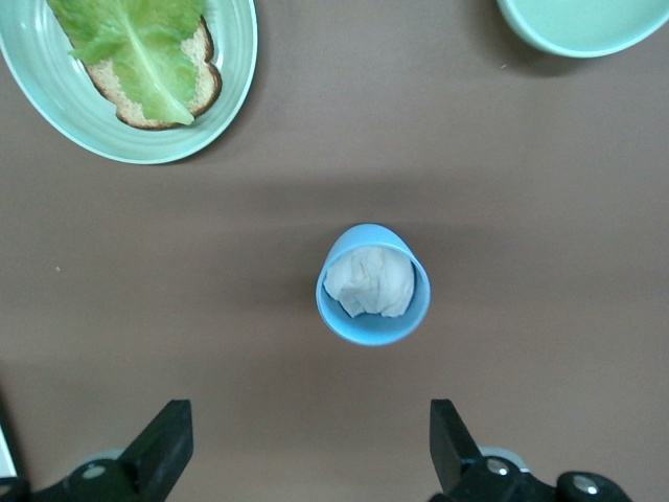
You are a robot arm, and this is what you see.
- To end up at the pale green bowl near <575, 28>, should the plate near <54, 81> be nudged left or right?
- right
- Does the light-blue cup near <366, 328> lie within 0.4m of the gripper's fingertips in a direct line?
- yes
- Does the plate near <54, 81> need to move down or up in the image so that it reaches the light-blue cup?
- down
- Judging by the image, which way, down or up, should the pale green bowl near <575, 28> go to reach the light-blue cup?
- down
